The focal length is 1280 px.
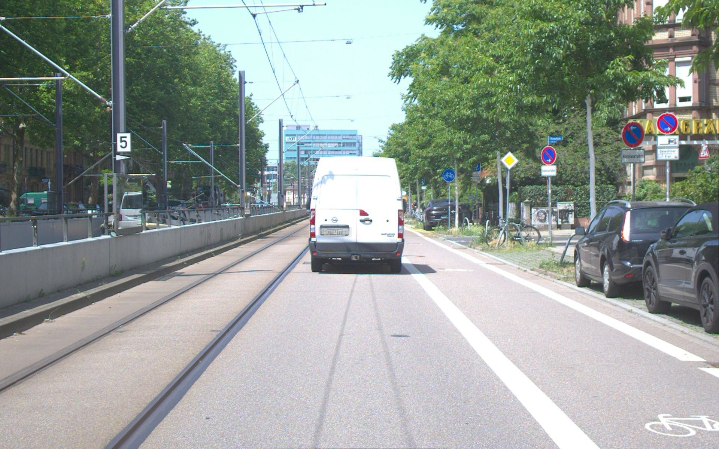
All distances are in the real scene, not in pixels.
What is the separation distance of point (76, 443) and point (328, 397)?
2.55 m

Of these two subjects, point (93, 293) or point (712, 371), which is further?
point (93, 293)

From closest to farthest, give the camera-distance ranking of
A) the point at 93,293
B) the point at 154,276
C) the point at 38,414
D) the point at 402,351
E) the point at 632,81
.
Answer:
the point at 38,414 → the point at 402,351 → the point at 93,293 → the point at 154,276 → the point at 632,81

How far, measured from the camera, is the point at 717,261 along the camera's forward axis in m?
14.9

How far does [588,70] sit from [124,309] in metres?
12.9

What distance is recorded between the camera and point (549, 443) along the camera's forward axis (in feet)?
27.2

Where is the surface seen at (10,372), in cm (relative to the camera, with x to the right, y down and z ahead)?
(-319, 139, 1184)

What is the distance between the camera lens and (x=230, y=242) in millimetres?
43580

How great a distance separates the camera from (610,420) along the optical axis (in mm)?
9191

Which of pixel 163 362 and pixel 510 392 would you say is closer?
pixel 510 392

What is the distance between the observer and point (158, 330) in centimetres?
1528

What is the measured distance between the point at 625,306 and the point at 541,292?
3246mm

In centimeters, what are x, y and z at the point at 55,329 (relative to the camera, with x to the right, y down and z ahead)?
(-367, 132, 1559)

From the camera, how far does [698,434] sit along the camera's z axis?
877cm

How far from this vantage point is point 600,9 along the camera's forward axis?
84.3ft

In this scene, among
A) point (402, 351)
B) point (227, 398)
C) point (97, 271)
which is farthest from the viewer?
point (97, 271)

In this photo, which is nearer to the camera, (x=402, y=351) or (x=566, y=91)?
(x=402, y=351)

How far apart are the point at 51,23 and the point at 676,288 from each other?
5081 centimetres

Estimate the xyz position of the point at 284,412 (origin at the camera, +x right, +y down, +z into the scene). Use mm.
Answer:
(-535, 1407, 9454)

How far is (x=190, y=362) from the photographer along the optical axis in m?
12.2

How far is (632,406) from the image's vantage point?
9.89 m

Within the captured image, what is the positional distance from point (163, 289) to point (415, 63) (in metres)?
46.7

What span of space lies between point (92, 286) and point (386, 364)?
9917mm
